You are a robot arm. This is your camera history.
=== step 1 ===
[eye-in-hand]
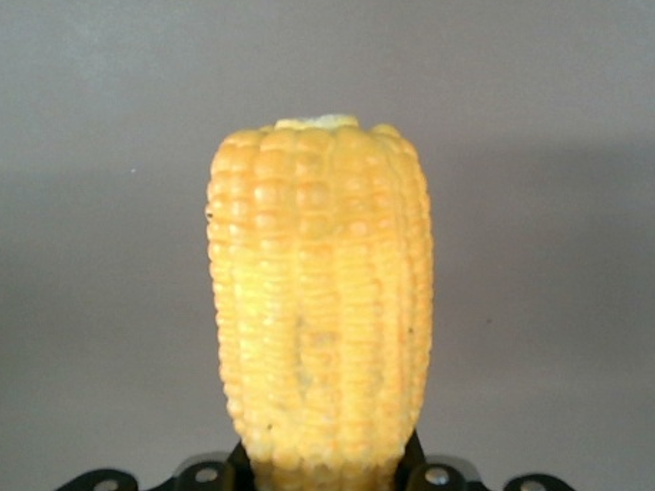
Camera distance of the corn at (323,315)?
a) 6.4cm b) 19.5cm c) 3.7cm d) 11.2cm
d

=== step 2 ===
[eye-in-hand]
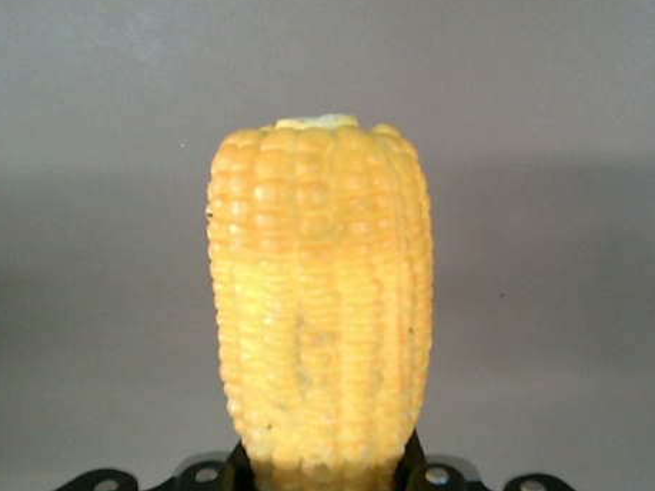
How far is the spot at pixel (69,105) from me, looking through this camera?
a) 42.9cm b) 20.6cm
a

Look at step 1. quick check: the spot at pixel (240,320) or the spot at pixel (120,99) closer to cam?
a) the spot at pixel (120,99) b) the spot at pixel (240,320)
b

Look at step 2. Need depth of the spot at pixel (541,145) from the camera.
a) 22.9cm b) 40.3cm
b

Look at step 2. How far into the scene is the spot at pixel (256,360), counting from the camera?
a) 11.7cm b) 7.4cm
a

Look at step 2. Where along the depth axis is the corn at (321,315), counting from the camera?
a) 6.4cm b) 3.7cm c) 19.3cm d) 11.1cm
d

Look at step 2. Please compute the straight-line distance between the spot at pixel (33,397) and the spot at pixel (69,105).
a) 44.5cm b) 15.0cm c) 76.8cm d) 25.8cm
d

